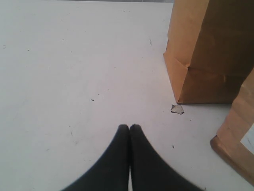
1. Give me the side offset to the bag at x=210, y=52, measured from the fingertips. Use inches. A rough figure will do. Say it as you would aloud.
right: four inches
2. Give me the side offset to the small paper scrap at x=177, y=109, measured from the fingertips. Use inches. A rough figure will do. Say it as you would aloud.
right: three inches
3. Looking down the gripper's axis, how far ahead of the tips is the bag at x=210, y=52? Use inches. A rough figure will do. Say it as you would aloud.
six inches
